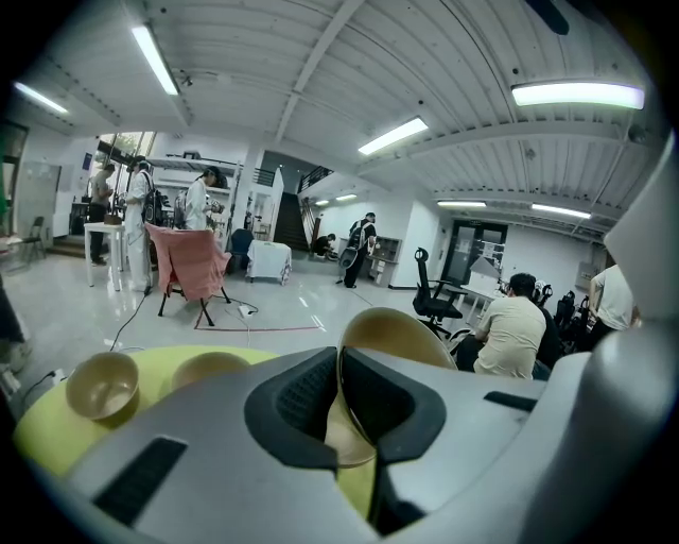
Prompt: Length of the straight line joining the surface at (401, 191) and the surface at (451, 173) (m)? Reply in plain English.
Response: approx 1.46 metres

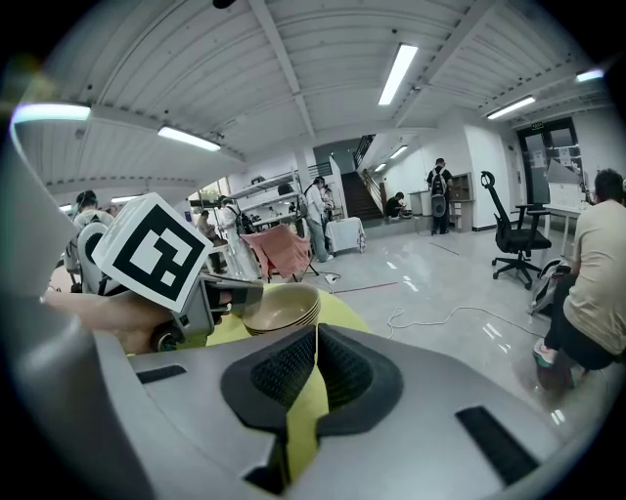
Prompt: Length of the straight line joining the surface at (245, 144) and the surface at (250, 247) (m)? Reply in plain English.
Response: approx 2.55 metres

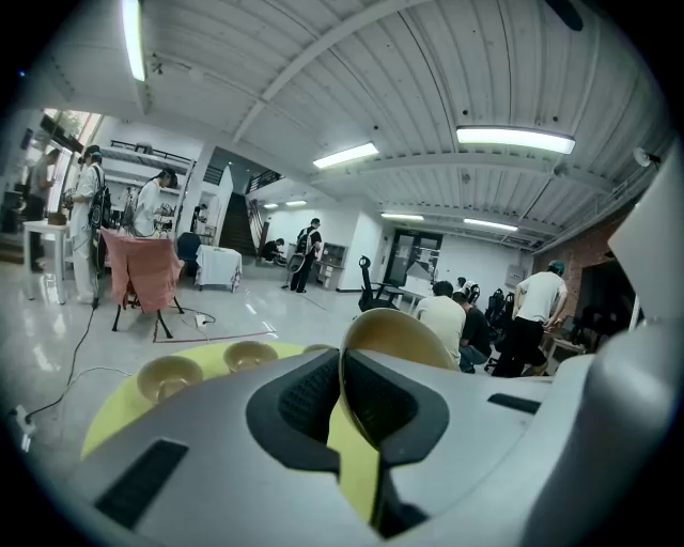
Prompt: Length of the straight line joining the surface at (338, 415) and the surface at (428, 206) (m)? Reply in plain English.
Response: approx 4.94 metres

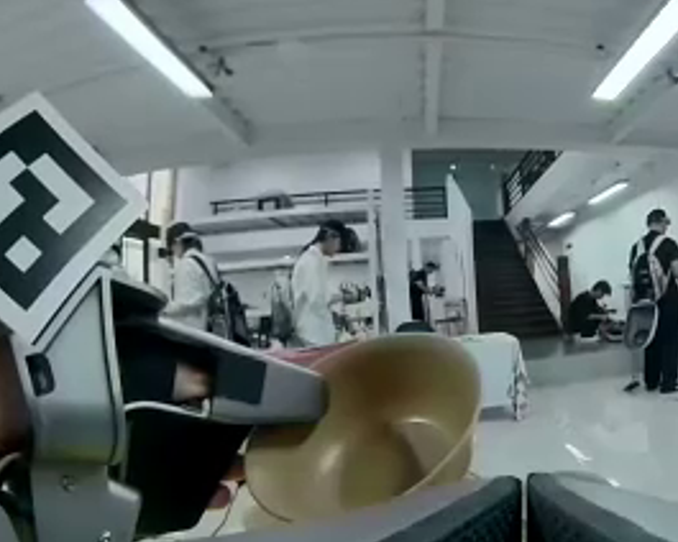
Prompt: Length of the straight line joining the surface at (244, 221) and the surface at (559, 374) (m)? Reply in plain English.
Response: approx 3.59 metres

